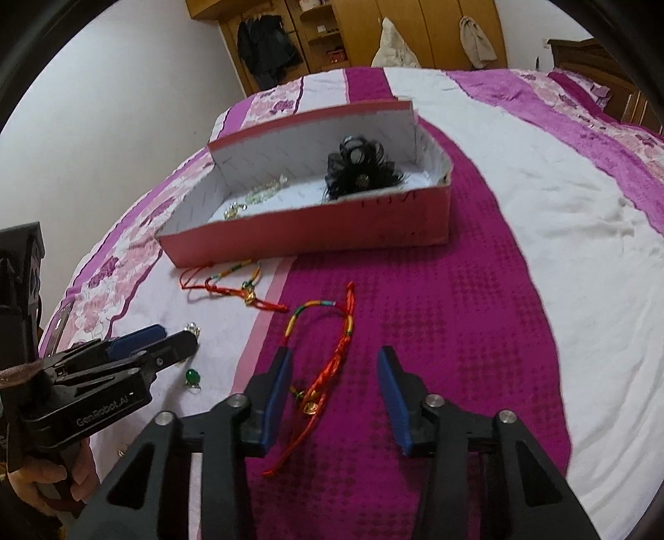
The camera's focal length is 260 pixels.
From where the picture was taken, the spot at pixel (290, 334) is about 155 mm away.
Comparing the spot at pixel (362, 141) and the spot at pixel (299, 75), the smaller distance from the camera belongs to the spot at pixel (362, 141).
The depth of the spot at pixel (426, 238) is 177 mm.
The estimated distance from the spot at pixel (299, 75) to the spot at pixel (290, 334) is 3237 mm.
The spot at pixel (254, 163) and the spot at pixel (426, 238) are 254 mm apart.
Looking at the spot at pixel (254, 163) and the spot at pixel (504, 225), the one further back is the spot at pixel (254, 163).
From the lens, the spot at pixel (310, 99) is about 828 mm away.
